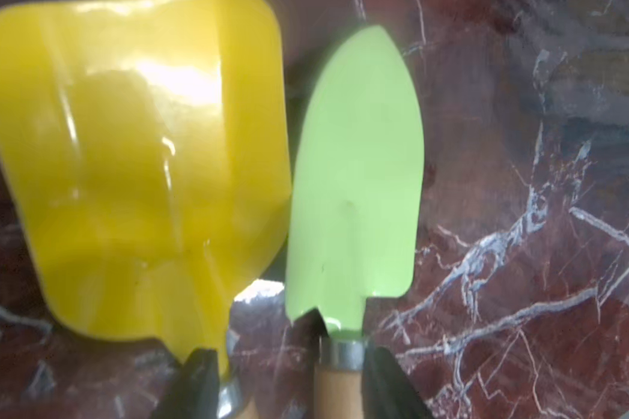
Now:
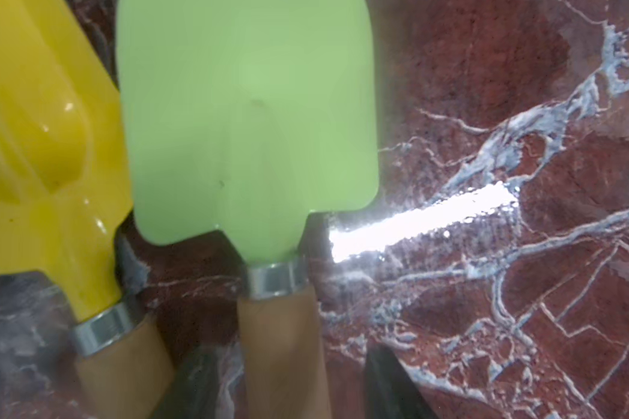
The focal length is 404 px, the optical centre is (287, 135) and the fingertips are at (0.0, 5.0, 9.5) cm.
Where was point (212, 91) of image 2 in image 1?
[326, 190]
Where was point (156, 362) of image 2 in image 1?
out of view
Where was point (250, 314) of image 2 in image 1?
[340, 382]
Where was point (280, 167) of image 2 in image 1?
[359, 259]
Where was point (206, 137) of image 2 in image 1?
[317, 228]
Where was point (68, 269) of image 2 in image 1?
[198, 336]
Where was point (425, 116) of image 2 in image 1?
[440, 230]
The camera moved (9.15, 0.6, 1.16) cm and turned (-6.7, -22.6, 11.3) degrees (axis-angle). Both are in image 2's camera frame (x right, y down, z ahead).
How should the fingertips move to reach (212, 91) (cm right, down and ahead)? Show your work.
Same point in image 1: (326, 190)
Lens distortion: small
With the camera's turn undone = (326, 190) rotated by (6.7, 22.6, -11.3) degrees = (508, 119)
Shift in x = 508 - 212 = 296 px
Pixels from centre = 508 - 287 = 221 px
Depth = (focal length · move right - pixels from centre · move ahead) / shift = (404 · 9.15 - 221 · 1.16) / 296 = (3696.6 - 256.36) / 296 = 3440.24 / 296 = 11.6 cm
Right of the camera = (x - centre x) · depth / focal length = (212 - 287) · 11.6 / 404 = -2.2 cm
Down from the camera = (y - centre y) · depth / focal length = (91 - 135) · 11.6 / 404 = -1.3 cm
From the fingertips = (right, down, depth) - fingertips = (-2.2, -1.3, 11.6) - (0.0, 5.0, 9.5) = (-2.2, -6.3, 2.1) cm
Between the fingers? no
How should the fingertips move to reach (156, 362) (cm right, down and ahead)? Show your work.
Same point in image 1: out of view, so can't triangulate
Estimated depth ≈ 11.1 cm
Right of the camera ≈ -3.6 cm
Down from the camera ≈ 5.9 cm
From the fingertips = (right, down, depth) - fingertips = (-3.6, 5.9, 11.1) - (0.0, 5.0, 9.5) = (-3.6, 0.9, 1.6) cm
Between the fingers? maybe
